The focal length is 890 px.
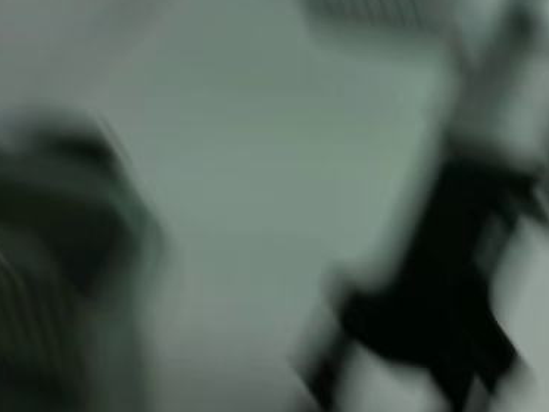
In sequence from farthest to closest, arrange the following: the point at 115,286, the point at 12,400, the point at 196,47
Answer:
the point at 196,47 > the point at 12,400 > the point at 115,286

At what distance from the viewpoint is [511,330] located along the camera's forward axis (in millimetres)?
535

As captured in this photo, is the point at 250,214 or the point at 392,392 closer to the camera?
the point at 392,392

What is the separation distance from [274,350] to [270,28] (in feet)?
1.14

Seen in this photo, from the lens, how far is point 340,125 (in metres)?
0.68

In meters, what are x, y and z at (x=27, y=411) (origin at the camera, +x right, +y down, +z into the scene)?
(-0.135, 0.112, 0.498)

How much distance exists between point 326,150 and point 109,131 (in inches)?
6.65

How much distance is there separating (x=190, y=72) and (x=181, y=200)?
0.16 m

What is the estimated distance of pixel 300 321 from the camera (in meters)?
0.55

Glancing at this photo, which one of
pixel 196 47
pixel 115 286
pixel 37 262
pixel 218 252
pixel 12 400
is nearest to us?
pixel 115 286

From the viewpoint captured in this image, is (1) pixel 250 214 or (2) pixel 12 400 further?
(1) pixel 250 214

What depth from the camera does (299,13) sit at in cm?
79.9

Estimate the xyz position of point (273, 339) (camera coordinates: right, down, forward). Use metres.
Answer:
(-0.001, 0.079, 0.538)

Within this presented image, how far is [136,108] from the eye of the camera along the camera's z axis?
0.71 meters

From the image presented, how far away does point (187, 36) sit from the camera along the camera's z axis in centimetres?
78.2

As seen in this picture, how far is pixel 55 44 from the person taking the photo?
0.68m

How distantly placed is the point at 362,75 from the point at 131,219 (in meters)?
0.41

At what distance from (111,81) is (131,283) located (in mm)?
444

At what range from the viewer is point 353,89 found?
0.71 metres

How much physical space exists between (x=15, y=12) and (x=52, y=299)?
0.925ft

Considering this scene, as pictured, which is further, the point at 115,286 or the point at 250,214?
the point at 250,214

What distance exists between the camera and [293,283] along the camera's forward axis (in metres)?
0.57

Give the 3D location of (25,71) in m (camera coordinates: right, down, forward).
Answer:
(-0.183, -0.099, 0.655)
